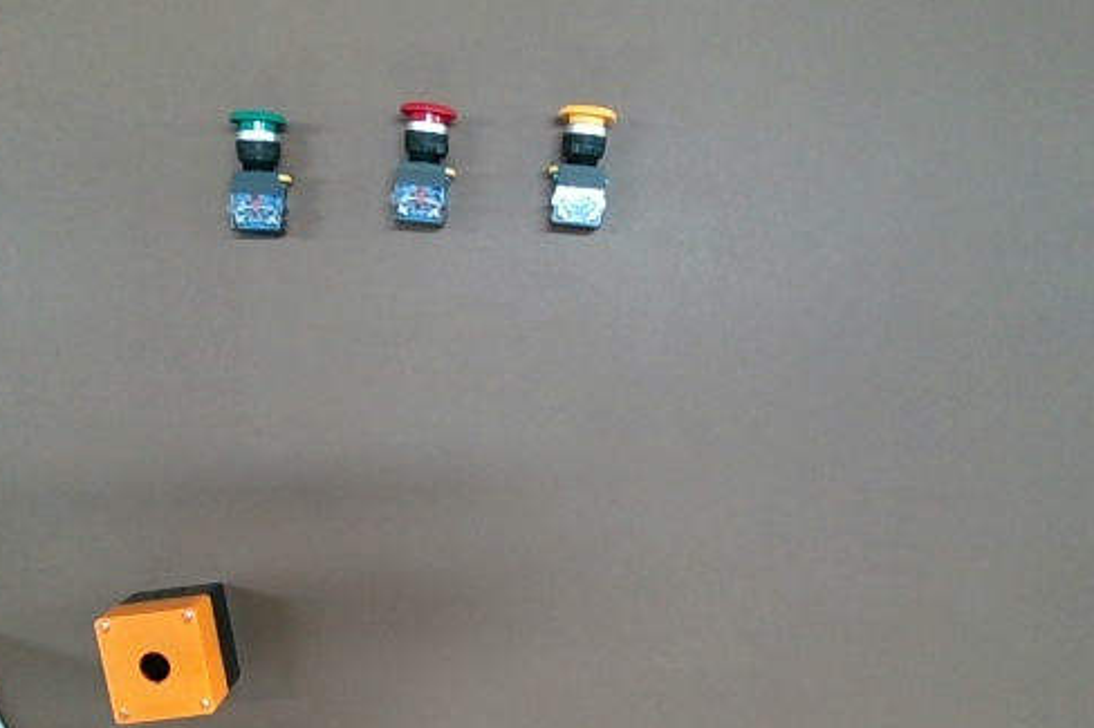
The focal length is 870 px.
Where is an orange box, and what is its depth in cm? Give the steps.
Pixel: (164, 641)
Endpoints: (101, 663), (234, 645)
Size in pixels = √((234 - 101)² + (663 - 645)²) = 134 px
Physical size ≈ 9.1 cm
Depth = focal length · physical size / size in pixels = 870 · 9.1 / 134 = 59.1 cm
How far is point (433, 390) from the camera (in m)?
0.628
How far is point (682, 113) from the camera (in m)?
0.595
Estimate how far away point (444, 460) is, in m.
0.636
